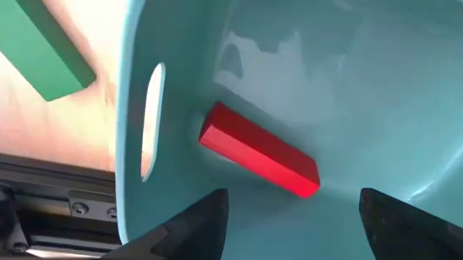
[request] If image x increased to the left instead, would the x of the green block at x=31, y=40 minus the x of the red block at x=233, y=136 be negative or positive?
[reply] positive
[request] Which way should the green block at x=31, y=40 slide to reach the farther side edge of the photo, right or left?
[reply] right
